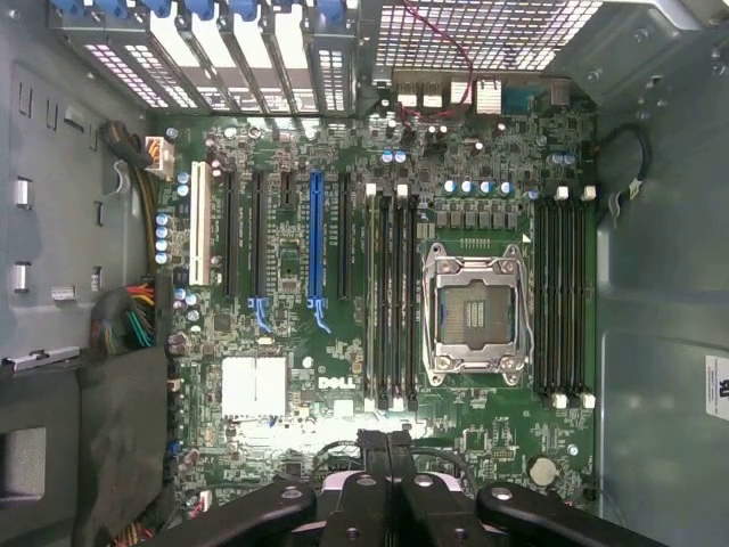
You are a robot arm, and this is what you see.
Q1. Tell me by how much point (351,86) is farther from the camera than point (42,210). Measure in cm. Round it. Number only.
A1. 6

Q2. please estimate depth for the socket at pixel (477,310)
Measure in cm. Round it. Number only.
A2. 33

Q3. If I drew a straight line from point (42,210) to the socket at pixel (477,310), how long would it be? Measure in cm. Round it. Number only.
A3. 27

Q4. What's nearer the camera in this picture, point (50,174) or point (328,360)?
A4. point (50,174)

Q5. closest to cam between point (300,500) and point (542,324)?
A5. point (300,500)

Q6. Distance of point (328,360) relative to point (50,174)? Measure in cm. Round it. Number only.
A6. 20

Q7. Tell me the distance between the camera and point (269,520). Measure in cm. Round it. Number only.
A7. 8

Q8. What is the Euclidean distance between point (542,324) and point (351,86)? Measure in cm. Round it. Number only.
A8. 21

